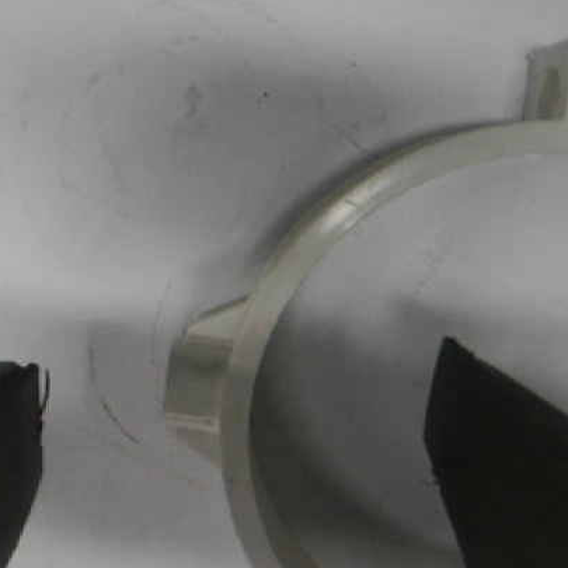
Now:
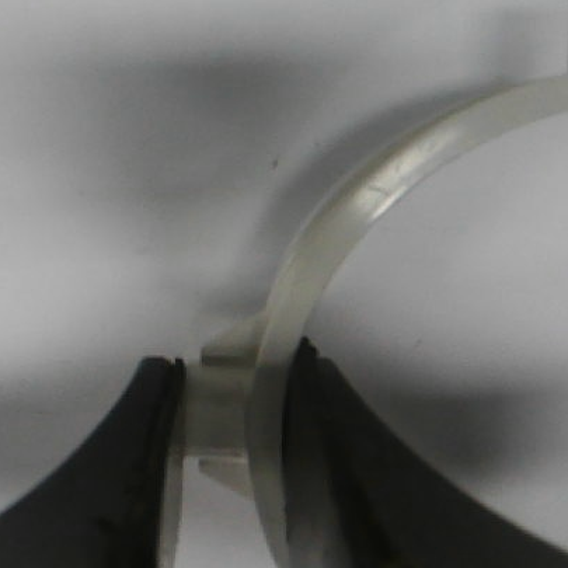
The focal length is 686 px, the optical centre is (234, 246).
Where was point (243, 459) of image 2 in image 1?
moved
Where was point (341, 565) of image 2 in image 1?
on the gripper
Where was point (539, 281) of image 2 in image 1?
out of view
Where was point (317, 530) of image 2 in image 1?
on the gripper
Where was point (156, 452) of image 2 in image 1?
on the gripper
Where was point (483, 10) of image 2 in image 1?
out of view
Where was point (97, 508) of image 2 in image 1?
on the gripper
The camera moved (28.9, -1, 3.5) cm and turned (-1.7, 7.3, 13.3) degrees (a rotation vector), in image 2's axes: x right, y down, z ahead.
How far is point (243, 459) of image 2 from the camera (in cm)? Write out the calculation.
Match in image 1: it moved, so can't triangulate
Depth ≈ 12.9 cm
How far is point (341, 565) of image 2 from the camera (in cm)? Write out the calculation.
Match in image 1: it moves with the camera, so can't triangulate
Depth ≈ 7.6 cm
